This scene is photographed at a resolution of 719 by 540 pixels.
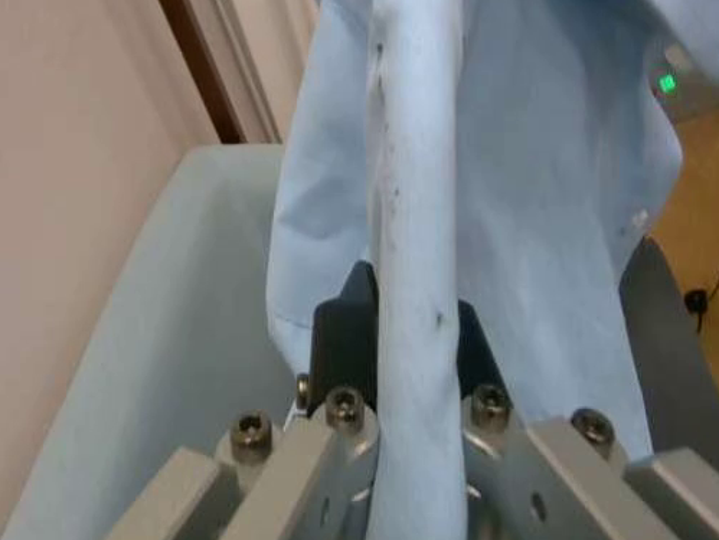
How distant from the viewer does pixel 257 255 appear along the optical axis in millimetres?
799

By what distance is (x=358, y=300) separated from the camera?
0.417 feet

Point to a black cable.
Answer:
(696, 301)

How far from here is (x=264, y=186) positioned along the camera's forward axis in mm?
763

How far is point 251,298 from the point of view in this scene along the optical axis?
753 mm

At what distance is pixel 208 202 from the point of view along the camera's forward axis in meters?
0.719
